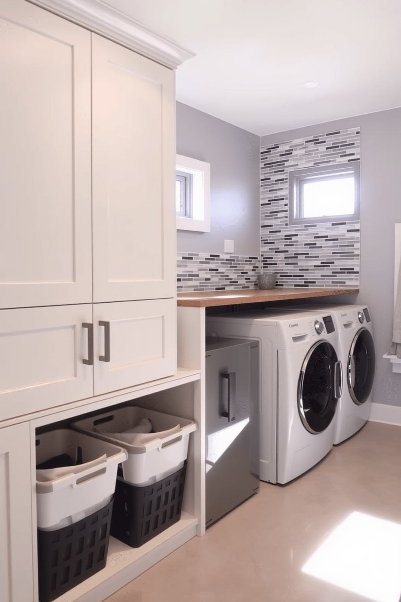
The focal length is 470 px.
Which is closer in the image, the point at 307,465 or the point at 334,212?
the point at 307,465

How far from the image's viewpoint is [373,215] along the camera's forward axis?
3385 mm

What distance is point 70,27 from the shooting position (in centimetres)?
142

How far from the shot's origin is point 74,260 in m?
1.46

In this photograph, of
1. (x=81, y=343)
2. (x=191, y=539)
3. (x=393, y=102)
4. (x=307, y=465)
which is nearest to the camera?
(x=81, y=343)

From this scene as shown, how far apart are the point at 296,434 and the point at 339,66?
2.01 meters

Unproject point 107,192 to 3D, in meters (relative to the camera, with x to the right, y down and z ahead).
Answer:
(-0.31, -0.36, 1.56)

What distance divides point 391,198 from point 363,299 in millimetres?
747

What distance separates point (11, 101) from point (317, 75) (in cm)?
200

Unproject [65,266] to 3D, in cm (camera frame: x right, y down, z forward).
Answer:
(-42, -11, 144)

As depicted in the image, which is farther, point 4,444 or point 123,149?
point 123,149

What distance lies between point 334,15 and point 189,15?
64 cm

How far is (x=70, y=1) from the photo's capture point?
4.56 ft

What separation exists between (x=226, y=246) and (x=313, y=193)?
87cm

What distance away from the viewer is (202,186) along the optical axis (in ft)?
10.5

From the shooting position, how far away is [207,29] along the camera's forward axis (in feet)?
7.10

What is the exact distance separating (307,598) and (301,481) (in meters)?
0.91

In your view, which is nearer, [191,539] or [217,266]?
[191,539]

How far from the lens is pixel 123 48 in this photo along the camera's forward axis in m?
1.61

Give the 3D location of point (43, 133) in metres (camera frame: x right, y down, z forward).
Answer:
(-0.46, -0.49, 1.36)

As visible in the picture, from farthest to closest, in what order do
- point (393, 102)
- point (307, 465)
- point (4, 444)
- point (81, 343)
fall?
point (393, 102) → point (307, 465) → point (81, 343) → point (4, 444)

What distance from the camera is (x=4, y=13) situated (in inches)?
49.6

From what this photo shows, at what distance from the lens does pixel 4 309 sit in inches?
50.3
